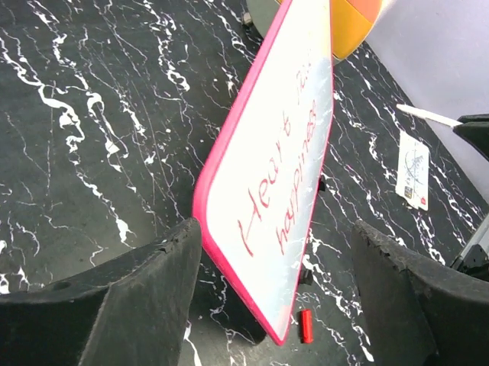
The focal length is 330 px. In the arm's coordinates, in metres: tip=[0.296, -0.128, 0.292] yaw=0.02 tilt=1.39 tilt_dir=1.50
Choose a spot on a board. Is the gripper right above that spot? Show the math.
Board: pixel (298, 107)
Going straight down, the gripper lands at: (226, 258)
Error right in the image ≈ 0.075 m
Error up in the image ≈ 0.175 m
Image right, in the arm's axes = (cos(yaw), sin(yaw)) = (cos(0.02), sin(0.02)) = (1.000, 0.020)
Image up, in the arm's axes = (-sin(yaw), cos(yaw)) = (-0.020, 1.000)
Move = error right · image right + error up · image up = 0.075 · (1.000, 0.020) + 0.175 · (-0.020, 1.000) = (0.071, 0.176) m
Target = tip + move = (0.296, -0.128) + (0.071, 0.176) = (0.367, 0.048) m
Distance to move = √(0.071² + 0.176²) = 0.190 m
Lined up (within 0.02 m)? 0.190 ≥ 0.02, so no
